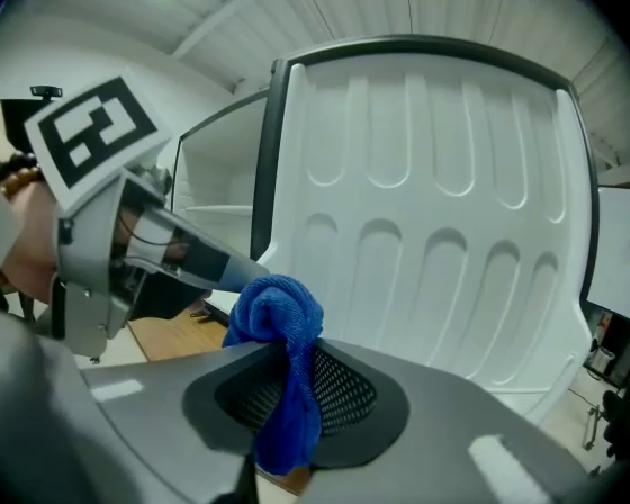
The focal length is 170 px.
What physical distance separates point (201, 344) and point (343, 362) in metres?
0.33

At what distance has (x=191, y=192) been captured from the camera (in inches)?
16.66

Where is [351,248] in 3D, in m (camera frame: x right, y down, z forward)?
(0.035, -0.004, 0.163)

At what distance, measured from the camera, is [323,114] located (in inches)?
6.19

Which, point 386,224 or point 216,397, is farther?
point 386,224

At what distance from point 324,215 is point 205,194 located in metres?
0.49

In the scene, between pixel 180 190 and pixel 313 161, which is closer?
pixel 313 161

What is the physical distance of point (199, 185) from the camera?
0.44 metres

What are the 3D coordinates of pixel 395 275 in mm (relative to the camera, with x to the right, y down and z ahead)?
(75, 21, 151)

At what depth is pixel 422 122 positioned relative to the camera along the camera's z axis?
12.5cm

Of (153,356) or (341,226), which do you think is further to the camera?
(153,356)

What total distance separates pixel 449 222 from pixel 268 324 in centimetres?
16.4

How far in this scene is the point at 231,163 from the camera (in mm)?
527

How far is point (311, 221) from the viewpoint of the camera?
0.17 metres

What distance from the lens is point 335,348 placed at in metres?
0.09

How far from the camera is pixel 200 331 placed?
0.29 m

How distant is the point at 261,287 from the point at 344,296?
0.10 m

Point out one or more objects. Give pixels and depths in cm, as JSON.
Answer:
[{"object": "blue cloth", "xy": [276, 313], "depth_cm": 9.3}]
